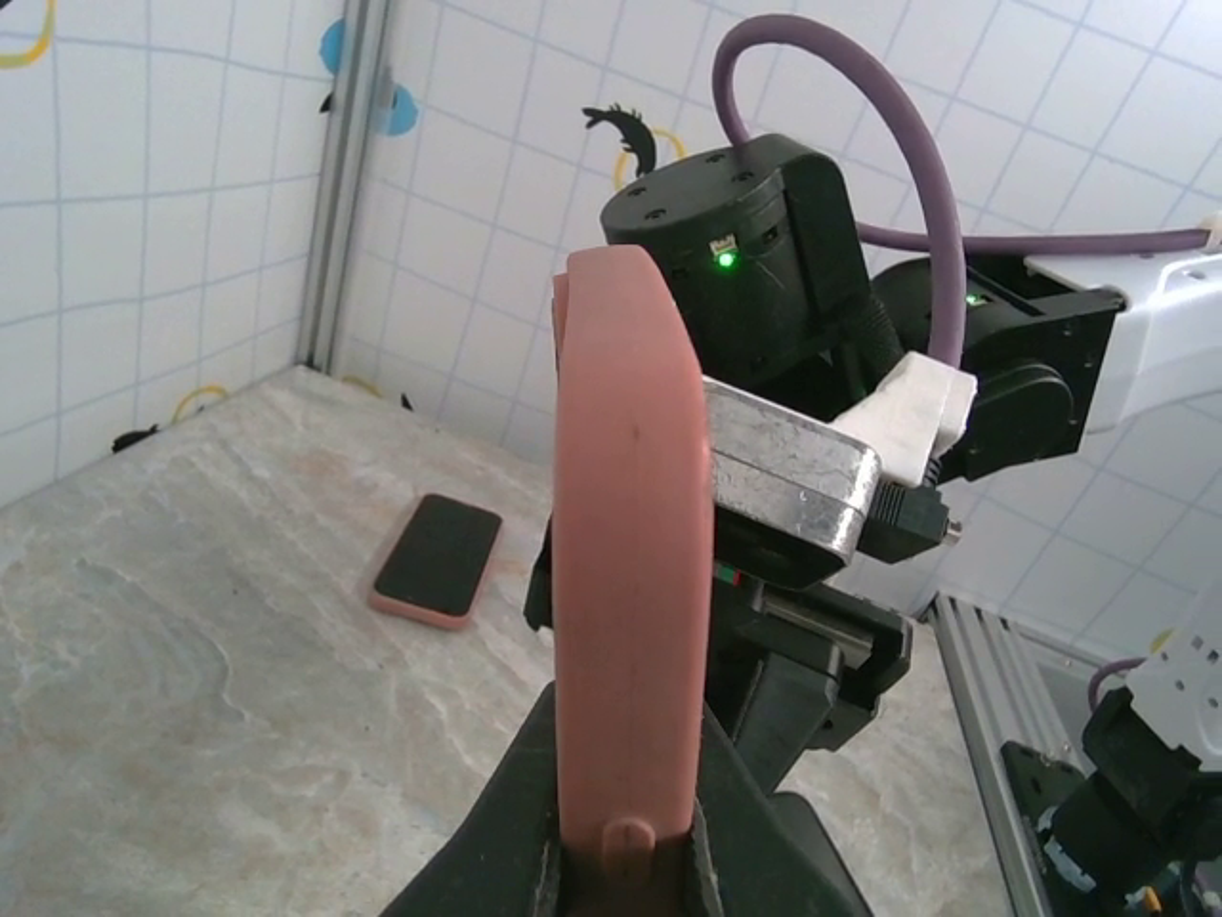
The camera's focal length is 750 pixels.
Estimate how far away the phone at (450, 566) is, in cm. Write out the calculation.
Physical span ~ 7.1 cm
Endpoints: (395, 548), (483, 577)
Apparent span = sqrt((483 - 395)**2 + (577 - 548)**2) = 93 px
Distance from the camera = focal length * physical span / apparent span = 750 * 7.1 / 93 = 57.3 cm
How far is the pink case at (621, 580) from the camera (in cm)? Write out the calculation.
Physical span ~ 1.2 cm
Endpoints: (554, 580), (709, 580)
Apparent span = 709 - 554 = 155 px
Distance from the camera = focal length * physical span / apparent span = 750 * 1.2 / 155 = 5.8 cm
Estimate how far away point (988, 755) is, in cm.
59.0
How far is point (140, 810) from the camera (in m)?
0.357
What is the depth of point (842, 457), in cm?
14.0
